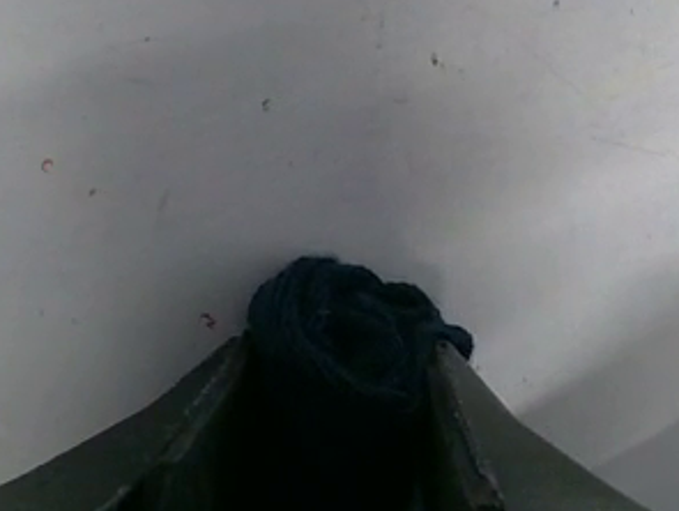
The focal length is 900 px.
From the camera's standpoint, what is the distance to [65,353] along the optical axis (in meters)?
0.139

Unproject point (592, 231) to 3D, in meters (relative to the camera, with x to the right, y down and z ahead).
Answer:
(0.050, -0.005, 0.177)

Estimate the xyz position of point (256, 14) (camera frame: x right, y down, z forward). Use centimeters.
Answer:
(-1.2, -3.5, 13.1)

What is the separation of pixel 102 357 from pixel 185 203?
0.092ft

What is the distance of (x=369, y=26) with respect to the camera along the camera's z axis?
139mm

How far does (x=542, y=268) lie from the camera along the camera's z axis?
175 mm

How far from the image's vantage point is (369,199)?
15.2 centimetres

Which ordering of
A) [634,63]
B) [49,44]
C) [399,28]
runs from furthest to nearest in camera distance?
1. [634,63]
2. [399,28]
3. [49,44]

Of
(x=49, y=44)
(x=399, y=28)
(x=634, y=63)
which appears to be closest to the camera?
(x=49, y=44)

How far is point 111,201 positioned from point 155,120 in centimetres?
1.3

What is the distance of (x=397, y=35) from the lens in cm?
14.1

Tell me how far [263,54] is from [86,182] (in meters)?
0.032

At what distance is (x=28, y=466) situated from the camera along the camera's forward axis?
145 mm

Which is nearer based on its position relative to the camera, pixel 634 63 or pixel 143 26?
pixel 143 26

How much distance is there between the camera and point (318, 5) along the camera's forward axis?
0.440 ft

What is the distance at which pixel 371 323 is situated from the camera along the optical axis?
14.5 cm

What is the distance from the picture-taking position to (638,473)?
217mm

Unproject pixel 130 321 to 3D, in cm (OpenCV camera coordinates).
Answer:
(-3.3, 1.0, 14.2)

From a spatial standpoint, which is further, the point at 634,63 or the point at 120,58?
the point at 634,63

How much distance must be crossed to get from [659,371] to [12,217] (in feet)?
0.475

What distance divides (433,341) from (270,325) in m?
0.028
